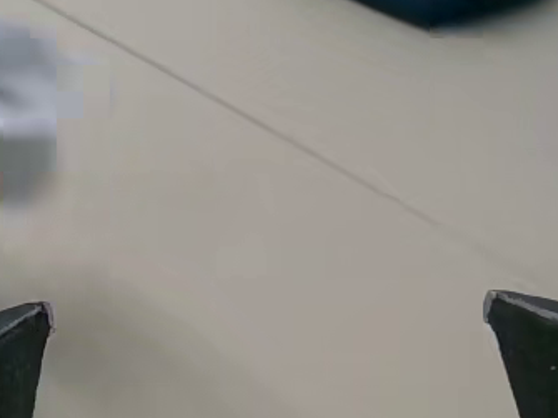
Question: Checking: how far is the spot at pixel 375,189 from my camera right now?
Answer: 38.8 centimetres.

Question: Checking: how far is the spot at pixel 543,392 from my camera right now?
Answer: 8.8 centimetres.

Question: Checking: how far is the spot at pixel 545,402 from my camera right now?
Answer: 8.8 centimetres.

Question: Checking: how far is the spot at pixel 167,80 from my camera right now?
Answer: 47.1 centimetres.

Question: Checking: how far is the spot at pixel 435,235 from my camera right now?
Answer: 35.8 centimetres.

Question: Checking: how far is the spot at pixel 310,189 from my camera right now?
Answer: 38.2 centimetres.

